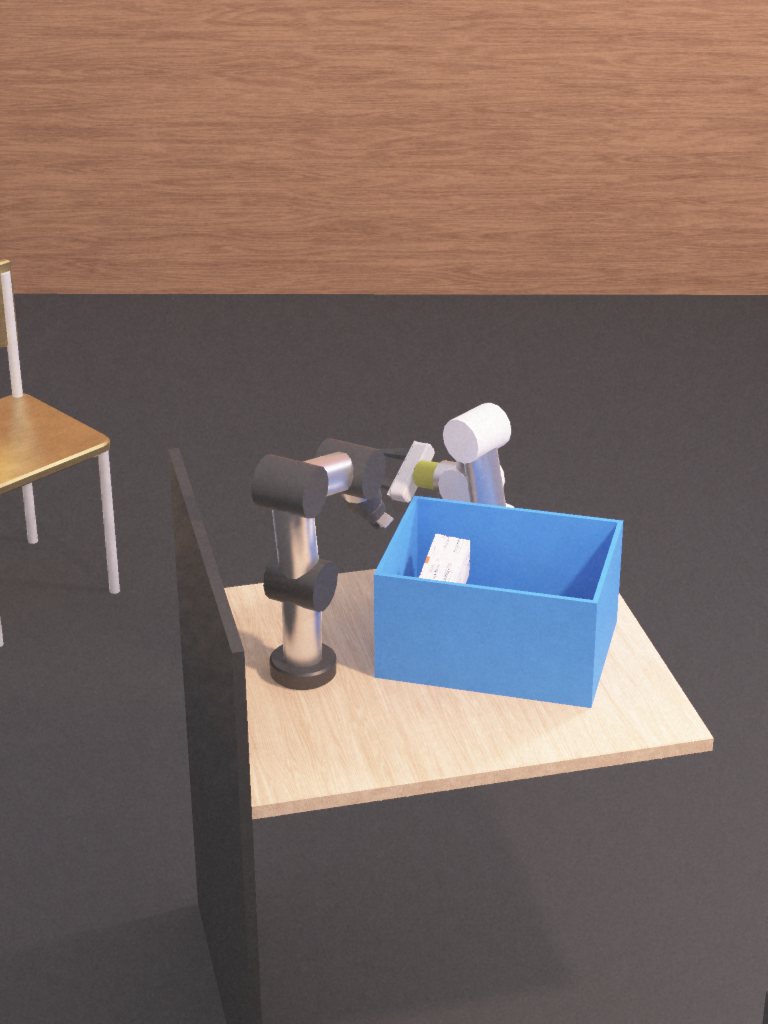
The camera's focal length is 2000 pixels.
Operator: For my depth test, please say which of the spot at 366,8 and the spot at 257,562 is the farther object.
Robot: spot at 366,8
Operator: Find the depth of the spot at 167,658. Give it in meters. Leave out the unit.
Robot: 5.15
Operator: Say the depth of the spot at 105,747. Give it in meters. Leave out the unit.
Robot: 4.81
Operator: Estimate the distance between the camera and the spot at 391,481. Give it in meters. Leave out the unit.
Robot: 4.04
Operator: Depth to the spot at 510,946, please. Give it in meters. Leave out the unit.
Robot: 4.19
Operator: Tell me the distance between the camera and the spot at 321,641. Give it in meters. Leave out the unit.
Robot: 3.63
